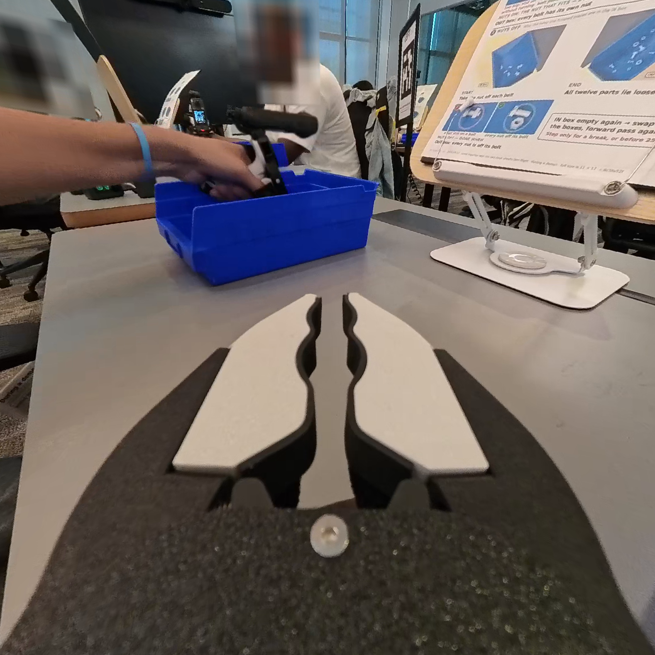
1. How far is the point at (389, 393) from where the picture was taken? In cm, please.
roughly 8.0 centimeters
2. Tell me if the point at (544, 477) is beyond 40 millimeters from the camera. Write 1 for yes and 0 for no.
1
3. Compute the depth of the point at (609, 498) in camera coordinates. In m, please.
roughly 0.176 meters
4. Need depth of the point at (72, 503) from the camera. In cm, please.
roughly 18.0 centimeters
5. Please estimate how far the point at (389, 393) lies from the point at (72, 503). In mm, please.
roughly 205 millimeters
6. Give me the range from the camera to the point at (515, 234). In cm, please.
roughly 58.1 centimeters
